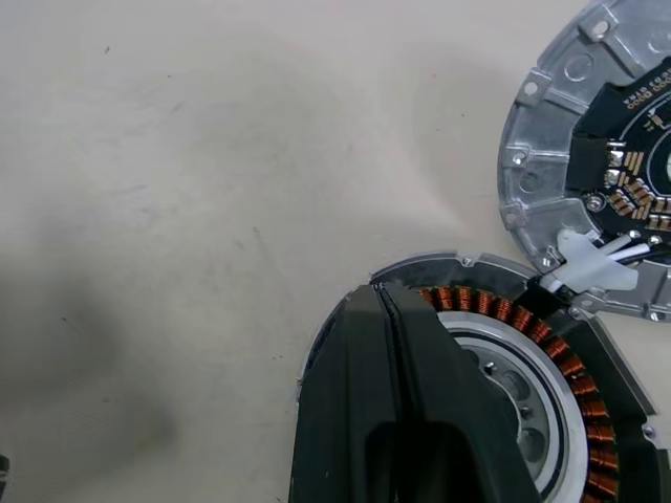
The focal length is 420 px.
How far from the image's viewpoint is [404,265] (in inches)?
4.84

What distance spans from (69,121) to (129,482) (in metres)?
0.15

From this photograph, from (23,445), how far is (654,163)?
0.19 meters

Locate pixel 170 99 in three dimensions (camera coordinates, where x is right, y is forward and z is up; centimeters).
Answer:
(-7.2, 18.7, 7.0)

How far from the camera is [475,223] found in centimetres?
16.8

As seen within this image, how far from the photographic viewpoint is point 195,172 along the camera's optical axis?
0.17m

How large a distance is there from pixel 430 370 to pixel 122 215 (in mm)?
136

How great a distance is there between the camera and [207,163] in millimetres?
171

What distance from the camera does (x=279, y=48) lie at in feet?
0.69

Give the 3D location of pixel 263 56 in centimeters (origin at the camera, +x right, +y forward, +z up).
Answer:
(-3.3, 20.7, 9.9)

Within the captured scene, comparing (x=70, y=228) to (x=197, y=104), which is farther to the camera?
(x=197, y=104)

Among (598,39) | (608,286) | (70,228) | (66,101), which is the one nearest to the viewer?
(598,39)

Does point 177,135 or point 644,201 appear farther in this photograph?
point 177,135

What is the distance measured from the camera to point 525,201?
0.12 meters

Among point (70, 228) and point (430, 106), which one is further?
point (430, 106)

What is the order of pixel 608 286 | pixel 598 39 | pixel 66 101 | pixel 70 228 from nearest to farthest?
1. pixel 598 39
2. pixel 608 286
3. pixel 70 228
4. pixel 66 101

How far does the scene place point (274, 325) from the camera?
13.9 cm

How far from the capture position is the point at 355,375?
0.207 feet

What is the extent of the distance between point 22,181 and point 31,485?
4.35 inches

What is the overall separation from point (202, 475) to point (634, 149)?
0.14 meters

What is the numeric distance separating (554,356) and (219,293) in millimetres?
107

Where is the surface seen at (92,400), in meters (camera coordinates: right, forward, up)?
(-0.071, 0.123, -0.045)

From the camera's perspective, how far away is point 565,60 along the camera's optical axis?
0.315 feet
